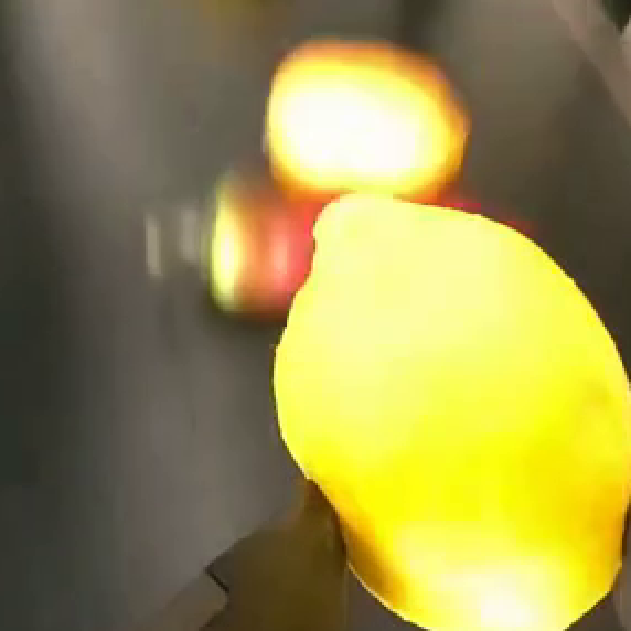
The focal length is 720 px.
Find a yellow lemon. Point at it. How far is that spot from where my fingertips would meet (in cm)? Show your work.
Where the fingertips would meet: at (481, 519), depth ≈ 11.0 cm
Yellow lemon: at (457, 411), depth ≈ 9.7 cm
Ahead = object depth - fingertip depth = 9.7 - 11.0 = -1.3 cm
Right of the fingertips ≈ -0.4 cm
Down from the fingertips ≈ -1.7 cm
Straight-line distance = √(ahead² + right² + down²) = √((-1.3)² + (-0.4)² + (-1.7)²) = 2.2 cm
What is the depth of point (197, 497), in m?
0.237
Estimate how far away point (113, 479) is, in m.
0.234
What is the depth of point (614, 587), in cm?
10.4
